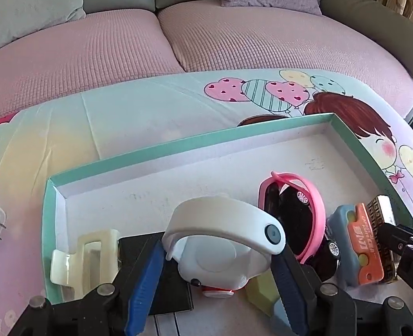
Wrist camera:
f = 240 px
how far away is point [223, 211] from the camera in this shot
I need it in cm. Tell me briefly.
The depth of point [223, 211] is 10.0 cm.
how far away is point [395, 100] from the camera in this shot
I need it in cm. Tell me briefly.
The depth of point [395, 100] is 54.0 cm.
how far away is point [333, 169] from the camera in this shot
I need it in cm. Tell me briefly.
The depth of point [333, 169] is 22.5 cm.
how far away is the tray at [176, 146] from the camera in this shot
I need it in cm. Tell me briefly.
The depth of the tray at [176, 146] is 19.9 cm.
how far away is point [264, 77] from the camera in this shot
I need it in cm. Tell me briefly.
The depth of point [264, 77] is 33.2 cm.
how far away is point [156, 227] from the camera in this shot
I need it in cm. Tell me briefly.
The depth of point [156, 227] is 17.8 cm.
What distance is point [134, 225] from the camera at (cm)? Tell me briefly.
The range from the camera to point [134, 225] is 17.8 cm.
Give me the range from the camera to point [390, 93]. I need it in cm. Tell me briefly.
From the lens, point [390, 93] is about 51.9 cm away.
